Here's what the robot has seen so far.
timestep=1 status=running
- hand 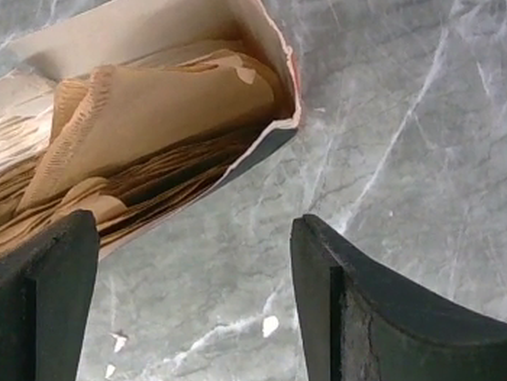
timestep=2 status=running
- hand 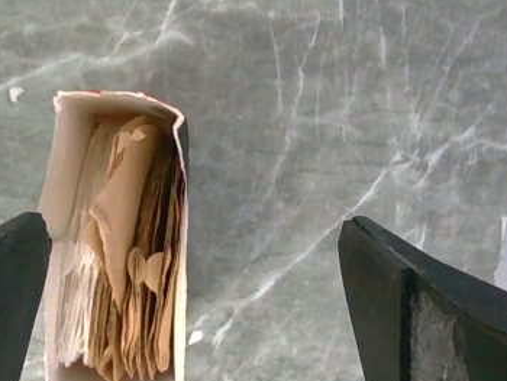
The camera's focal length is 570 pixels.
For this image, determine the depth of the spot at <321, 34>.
0.375 meters.
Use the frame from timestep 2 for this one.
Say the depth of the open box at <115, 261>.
0.249 meters.
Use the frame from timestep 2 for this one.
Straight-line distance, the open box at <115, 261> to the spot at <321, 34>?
0.213 meters.
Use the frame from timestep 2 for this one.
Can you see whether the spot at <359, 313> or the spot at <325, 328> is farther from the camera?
The spot at <325, 328>.
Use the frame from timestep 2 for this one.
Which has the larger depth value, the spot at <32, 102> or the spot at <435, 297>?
The spot at <32, 102>.
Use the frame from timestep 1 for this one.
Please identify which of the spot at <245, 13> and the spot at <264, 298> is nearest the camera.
The spot at <245, 13>.
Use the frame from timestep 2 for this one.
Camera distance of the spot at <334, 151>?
0.382 meters.
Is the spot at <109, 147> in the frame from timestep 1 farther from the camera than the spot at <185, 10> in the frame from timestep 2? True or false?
False.
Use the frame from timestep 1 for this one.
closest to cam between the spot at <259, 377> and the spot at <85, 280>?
The spot at <85, 280>.
